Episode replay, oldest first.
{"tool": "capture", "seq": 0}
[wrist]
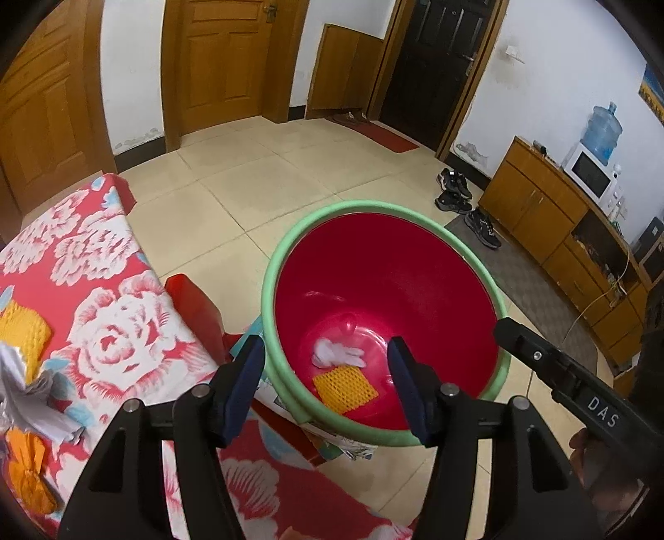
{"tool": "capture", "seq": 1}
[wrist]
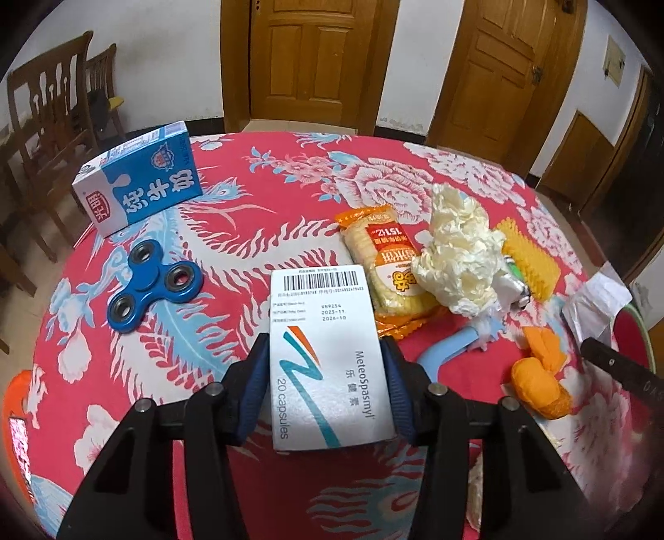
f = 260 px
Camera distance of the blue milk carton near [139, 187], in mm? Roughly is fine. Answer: approximately 156 mm
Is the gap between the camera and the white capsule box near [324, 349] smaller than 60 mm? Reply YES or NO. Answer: NO
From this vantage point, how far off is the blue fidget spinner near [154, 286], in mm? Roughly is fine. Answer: approximately 132 mm
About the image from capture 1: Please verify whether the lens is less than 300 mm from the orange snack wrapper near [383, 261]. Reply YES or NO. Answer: YES
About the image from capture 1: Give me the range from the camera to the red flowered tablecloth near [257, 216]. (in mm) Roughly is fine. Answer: approximately 186 mm
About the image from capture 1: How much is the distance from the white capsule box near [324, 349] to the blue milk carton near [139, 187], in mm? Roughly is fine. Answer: approximately 190 mm
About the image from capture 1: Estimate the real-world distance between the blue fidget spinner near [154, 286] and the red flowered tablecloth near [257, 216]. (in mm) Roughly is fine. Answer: approximately 92 mm
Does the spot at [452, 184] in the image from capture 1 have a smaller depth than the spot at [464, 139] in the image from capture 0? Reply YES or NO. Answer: YES
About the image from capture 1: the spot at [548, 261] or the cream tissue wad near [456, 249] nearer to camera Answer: the cream tissue wad near [456, 249]
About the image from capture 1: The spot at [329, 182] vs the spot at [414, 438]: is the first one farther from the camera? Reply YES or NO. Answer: YES
